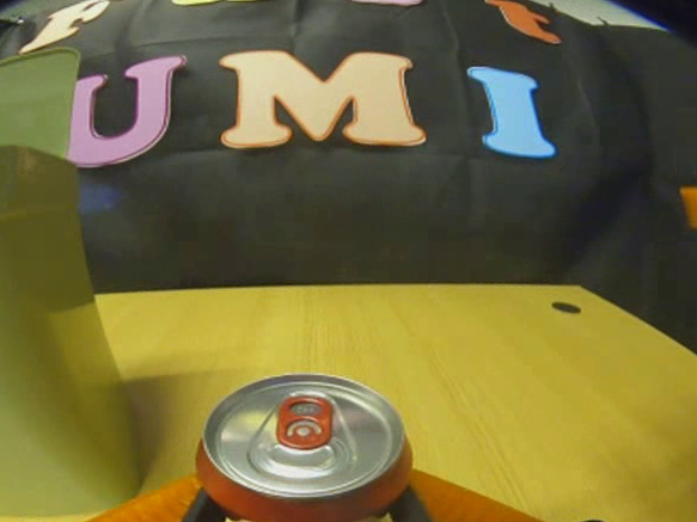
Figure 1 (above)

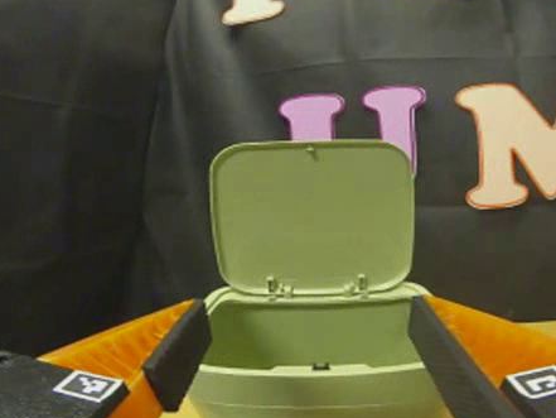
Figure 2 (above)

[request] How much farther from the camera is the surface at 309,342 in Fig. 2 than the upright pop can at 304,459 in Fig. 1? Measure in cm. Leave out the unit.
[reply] 32.1
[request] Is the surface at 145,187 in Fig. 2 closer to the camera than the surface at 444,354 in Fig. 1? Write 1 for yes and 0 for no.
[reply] 0
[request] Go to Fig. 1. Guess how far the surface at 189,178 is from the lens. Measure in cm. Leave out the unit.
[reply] 65.9
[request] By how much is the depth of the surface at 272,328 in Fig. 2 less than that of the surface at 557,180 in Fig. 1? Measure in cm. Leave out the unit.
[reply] 26.1
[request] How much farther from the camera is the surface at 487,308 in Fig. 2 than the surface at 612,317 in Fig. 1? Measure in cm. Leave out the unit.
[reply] 11.5
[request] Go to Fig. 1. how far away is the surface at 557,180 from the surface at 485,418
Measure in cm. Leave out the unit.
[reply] 58.2
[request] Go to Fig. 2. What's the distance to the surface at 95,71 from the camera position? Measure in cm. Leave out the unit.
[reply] 76.7
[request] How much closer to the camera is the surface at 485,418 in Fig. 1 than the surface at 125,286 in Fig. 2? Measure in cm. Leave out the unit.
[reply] 55.5
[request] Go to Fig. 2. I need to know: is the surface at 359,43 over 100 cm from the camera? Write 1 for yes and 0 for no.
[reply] 0
